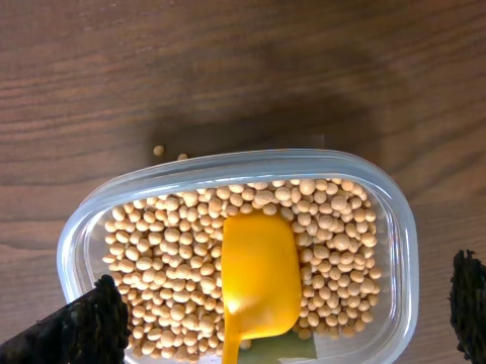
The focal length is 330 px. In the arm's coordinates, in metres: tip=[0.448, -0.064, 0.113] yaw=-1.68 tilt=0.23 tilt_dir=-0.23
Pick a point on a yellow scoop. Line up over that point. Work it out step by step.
Yellow scoop: pixel (261, 278)
Spot straight below the gripper: (272, 227)
Offset right in the picture: about -0.005 m
Offset up in the picture: about -0.022 m
Picture right, in the arm's axes = (cos(yaw), sin(yaw)) = (cos(-1.68), sin(-1.68)) = (-0.109, -0.994)
Picture up, in the arm's axes = (-sin(yaw), cos(yaw)) = (0.994, -0.109)
Move = offset right * picture right + offset up * picture up = -0.005 * (-0.109, -0.994) + (-0.022) * (0.994, -0.109) = (-0.021, 0.007) m
Goal = tip + move = (0.448, -0.064) + (-0.021, 0.007) = (0.427, -0.057) m
Length of the move = sqrt((-0.021)^2 + 0.007^2) = 0.022 m
Lined up before the move (within 0.02 m)? 0.022 >= 0.02, so no
